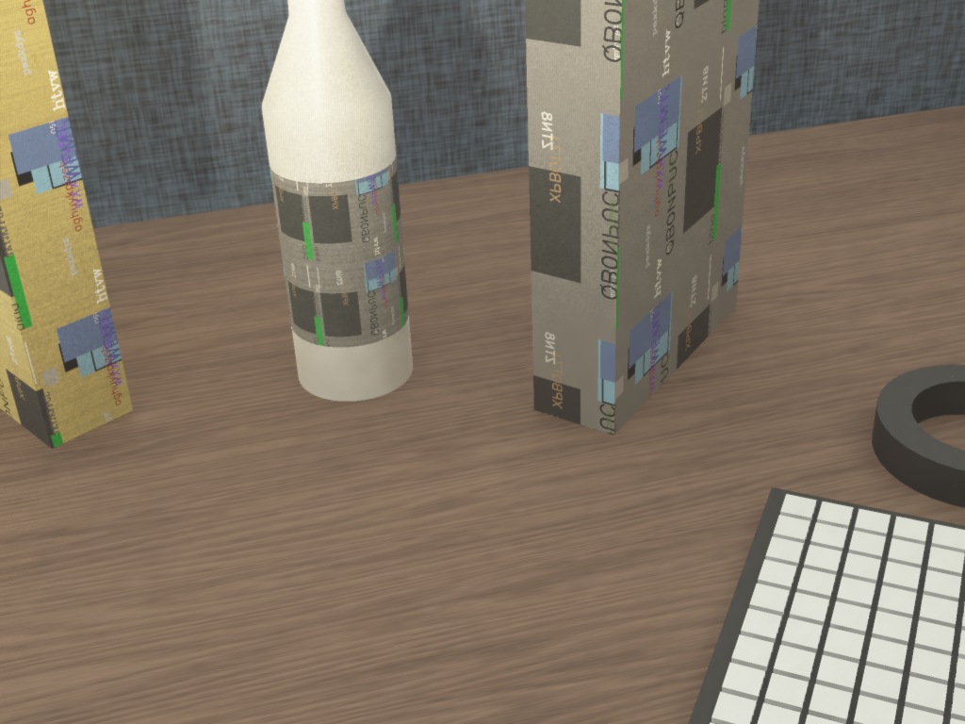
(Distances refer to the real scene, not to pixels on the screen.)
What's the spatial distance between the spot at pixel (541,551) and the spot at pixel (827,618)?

6 inches

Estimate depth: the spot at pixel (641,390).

30 inches

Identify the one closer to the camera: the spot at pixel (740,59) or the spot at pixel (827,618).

the spot at pixel (827,618)

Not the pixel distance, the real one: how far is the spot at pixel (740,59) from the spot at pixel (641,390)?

8 inches

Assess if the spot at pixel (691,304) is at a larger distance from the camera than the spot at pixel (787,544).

yes

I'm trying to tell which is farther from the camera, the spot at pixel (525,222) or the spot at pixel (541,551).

the spot at pixel (525,222)

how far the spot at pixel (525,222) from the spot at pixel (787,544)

18 inches

